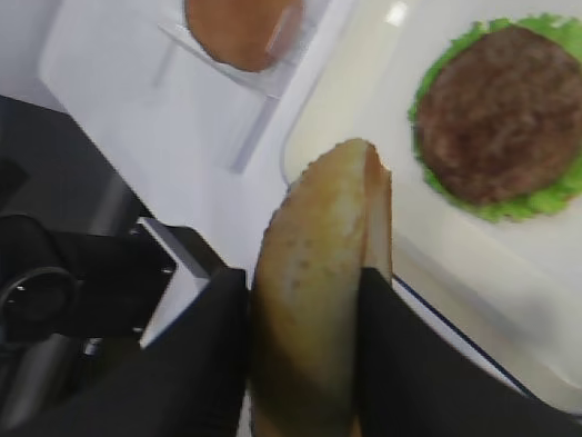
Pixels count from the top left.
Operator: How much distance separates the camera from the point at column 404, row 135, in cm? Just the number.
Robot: 35.8
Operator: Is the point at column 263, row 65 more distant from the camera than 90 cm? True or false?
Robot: false
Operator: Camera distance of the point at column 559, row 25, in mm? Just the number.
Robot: 282
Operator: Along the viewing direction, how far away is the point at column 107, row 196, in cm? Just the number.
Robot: 64.0
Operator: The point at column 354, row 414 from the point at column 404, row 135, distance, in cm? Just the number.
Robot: 27.4
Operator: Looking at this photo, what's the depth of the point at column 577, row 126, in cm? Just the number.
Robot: 25.3
